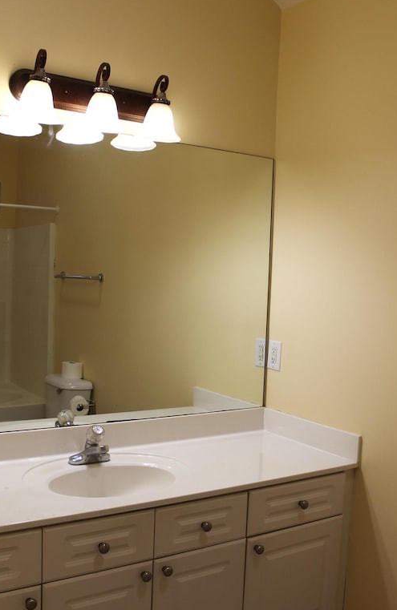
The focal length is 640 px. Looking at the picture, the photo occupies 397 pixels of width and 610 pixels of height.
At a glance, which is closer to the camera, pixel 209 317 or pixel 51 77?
pixel 51 77

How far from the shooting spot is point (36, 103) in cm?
195

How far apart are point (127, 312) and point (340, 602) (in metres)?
1.28

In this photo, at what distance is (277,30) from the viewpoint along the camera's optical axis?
8.45ft

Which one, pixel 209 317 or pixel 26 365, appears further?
pixel 209 317

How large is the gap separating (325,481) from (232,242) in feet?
3.22

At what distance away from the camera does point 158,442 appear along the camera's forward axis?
234 centimetres

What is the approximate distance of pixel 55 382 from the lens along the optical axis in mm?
2140

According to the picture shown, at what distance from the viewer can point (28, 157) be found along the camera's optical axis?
6.66 ft

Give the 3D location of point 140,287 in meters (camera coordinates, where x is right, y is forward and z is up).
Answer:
(-0.21, 2.33, 0.06)

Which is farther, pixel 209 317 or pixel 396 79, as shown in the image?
pixel 209 317

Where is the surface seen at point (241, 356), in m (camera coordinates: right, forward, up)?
(0.18, 2.60, -0.21)

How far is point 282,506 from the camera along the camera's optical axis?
205 centimetres

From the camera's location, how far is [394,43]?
2.11 metres

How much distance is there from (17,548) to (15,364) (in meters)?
0.65

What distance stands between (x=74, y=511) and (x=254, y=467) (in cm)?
69

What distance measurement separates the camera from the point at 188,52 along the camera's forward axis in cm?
234

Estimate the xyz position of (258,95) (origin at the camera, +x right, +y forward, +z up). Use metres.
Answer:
(0.24, 2.55, 0.83)

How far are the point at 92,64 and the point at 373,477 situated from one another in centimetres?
169

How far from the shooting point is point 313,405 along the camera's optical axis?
2.40 metres

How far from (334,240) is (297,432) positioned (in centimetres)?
75
